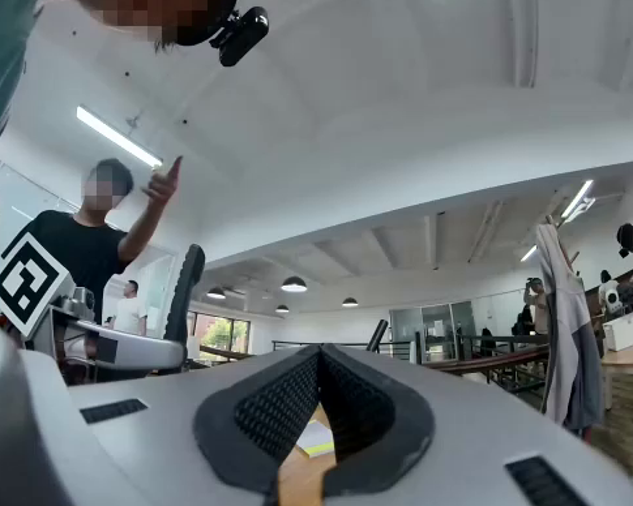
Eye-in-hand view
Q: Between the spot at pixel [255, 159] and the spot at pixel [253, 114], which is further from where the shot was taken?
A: The spot at pixel [255, 159].
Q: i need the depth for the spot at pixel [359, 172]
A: Roughly 1.76 meters.
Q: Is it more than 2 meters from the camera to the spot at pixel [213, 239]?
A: Yes.
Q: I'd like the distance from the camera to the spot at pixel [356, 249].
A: Roughly 4.56 meters.
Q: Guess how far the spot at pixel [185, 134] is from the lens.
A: Roughly 2.22 meters.
